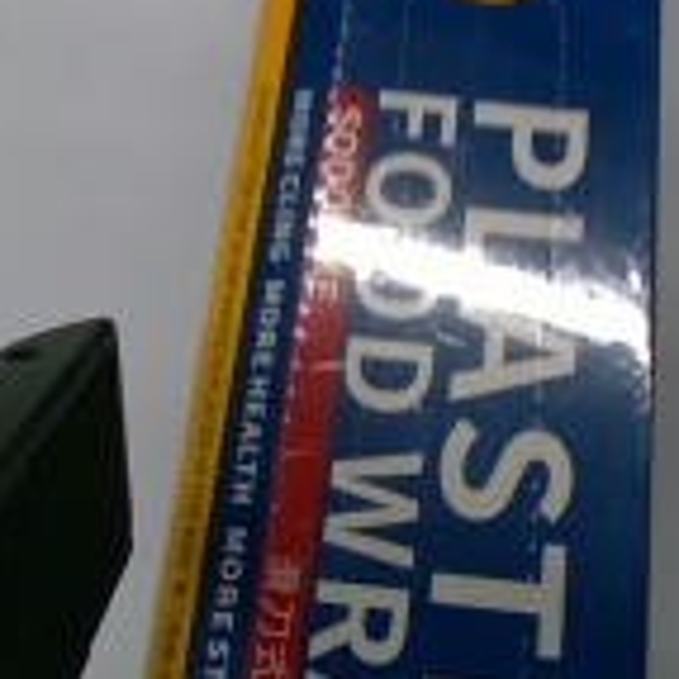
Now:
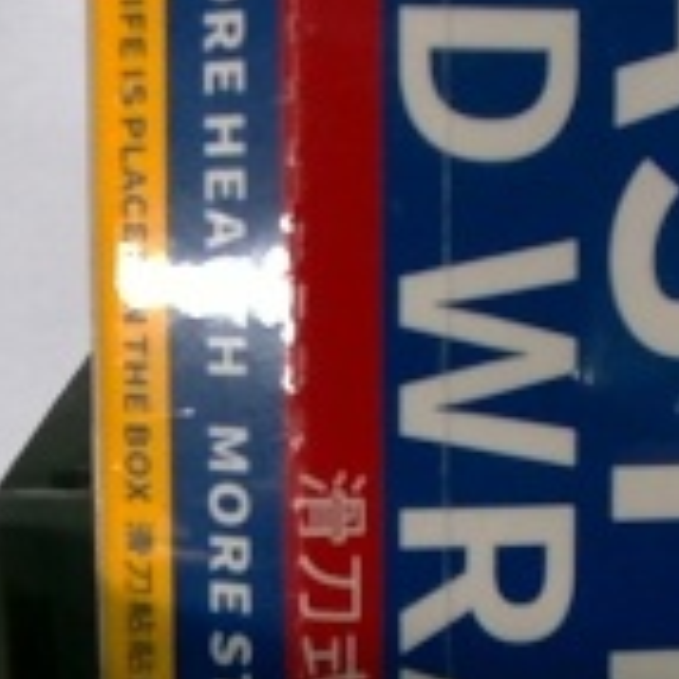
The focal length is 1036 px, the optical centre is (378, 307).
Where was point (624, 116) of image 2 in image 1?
moved
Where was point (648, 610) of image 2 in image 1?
moved
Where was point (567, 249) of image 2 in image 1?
moved
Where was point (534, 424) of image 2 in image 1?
moved
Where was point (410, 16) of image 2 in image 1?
moved
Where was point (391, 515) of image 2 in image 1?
moved
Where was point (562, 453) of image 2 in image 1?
moved
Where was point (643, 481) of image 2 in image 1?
moved
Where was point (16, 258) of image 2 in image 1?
out of view
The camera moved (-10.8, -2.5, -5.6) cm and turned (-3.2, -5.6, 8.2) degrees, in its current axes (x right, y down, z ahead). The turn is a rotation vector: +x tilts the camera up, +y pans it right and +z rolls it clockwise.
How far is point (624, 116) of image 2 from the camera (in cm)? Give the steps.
Match in image 1: it moved, so can't triangulate
Depth ≈ 5.3 cm
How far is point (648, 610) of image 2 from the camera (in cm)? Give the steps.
Match in image 1: it moved, so can't triangulate
Depth ≈ 5.6 cm
